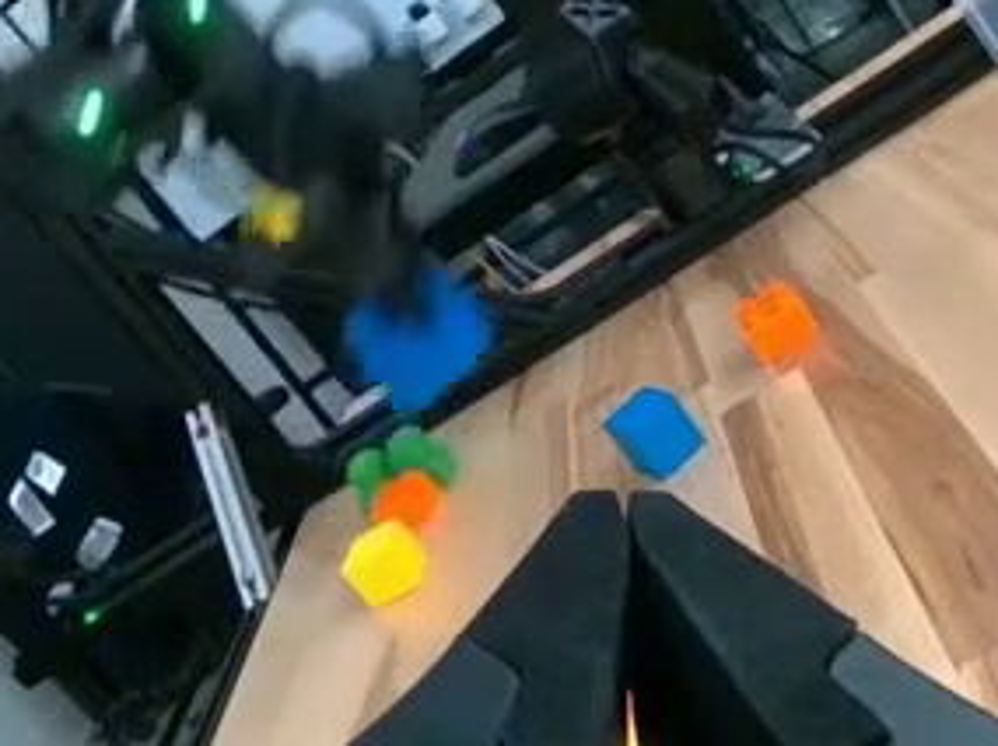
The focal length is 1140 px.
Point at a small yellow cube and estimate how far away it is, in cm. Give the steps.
Position in the image: (383, 569)
Edge pixels: (357, 591), (416, 532)
Apparent size = sqrt((416 - 357)^2 + (591 - 532)^2) = 83 px
Real size: about 4.5 cm
Distance = focal length * real size / apparent size = 1140 * 4.5 / 83 = 61.8 cm
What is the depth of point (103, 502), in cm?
204.7
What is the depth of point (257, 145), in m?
0.54
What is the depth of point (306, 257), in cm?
56.2
